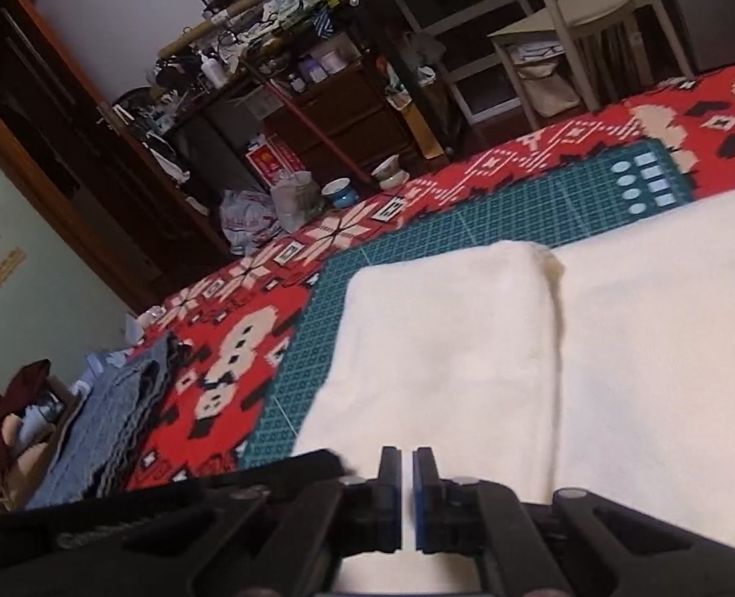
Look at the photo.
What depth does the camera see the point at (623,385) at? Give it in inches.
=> 6.8
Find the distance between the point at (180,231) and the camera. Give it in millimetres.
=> 2588
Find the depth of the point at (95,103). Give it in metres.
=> 1.935
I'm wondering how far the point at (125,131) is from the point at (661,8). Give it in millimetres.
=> 2127
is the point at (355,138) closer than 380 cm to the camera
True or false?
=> True
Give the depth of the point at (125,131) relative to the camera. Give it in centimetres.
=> 199.3
